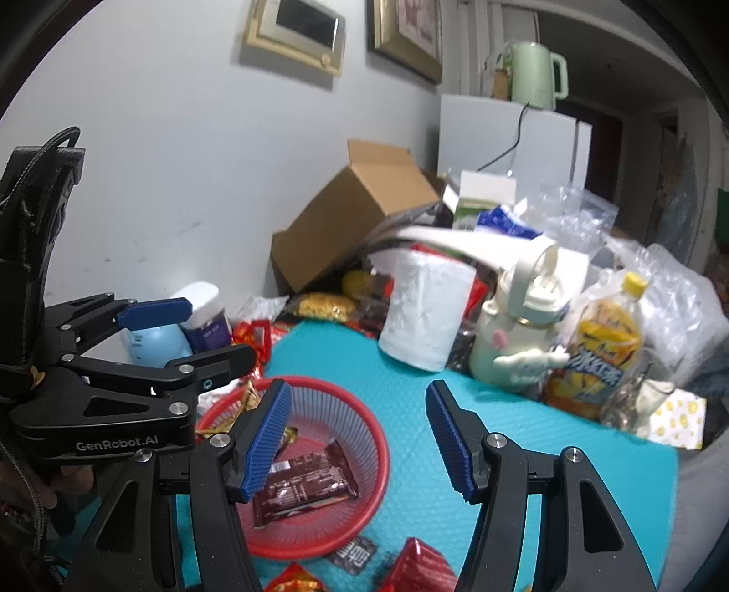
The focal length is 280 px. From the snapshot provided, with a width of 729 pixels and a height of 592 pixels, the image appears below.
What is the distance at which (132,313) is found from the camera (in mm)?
142

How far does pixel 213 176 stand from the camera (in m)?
0.329

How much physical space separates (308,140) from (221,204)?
0.219 m

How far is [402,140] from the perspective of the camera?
0.744 metres

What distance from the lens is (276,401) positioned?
100 millimetres

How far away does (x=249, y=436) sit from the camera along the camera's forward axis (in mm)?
77

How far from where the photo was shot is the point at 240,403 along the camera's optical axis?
25.6cm

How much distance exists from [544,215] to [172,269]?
647 mm

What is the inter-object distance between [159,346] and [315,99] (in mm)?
495

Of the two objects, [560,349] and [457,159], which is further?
[457,159]

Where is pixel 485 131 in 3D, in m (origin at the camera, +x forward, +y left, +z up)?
(0.679, -0.398, 0.560)

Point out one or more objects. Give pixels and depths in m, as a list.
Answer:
- chocolate packet [305,483]: 0.212 m
- basket [365,433]: 0.238 m

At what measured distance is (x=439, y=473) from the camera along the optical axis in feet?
0.769

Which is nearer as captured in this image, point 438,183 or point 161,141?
point 161,141

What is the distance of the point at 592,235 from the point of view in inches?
15.33

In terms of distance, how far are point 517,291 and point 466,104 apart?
2.569 feet

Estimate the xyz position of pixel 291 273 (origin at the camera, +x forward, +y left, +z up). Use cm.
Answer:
(46.7, 11.3, 6.5)

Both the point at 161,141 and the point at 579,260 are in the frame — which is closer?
the point at 161,141
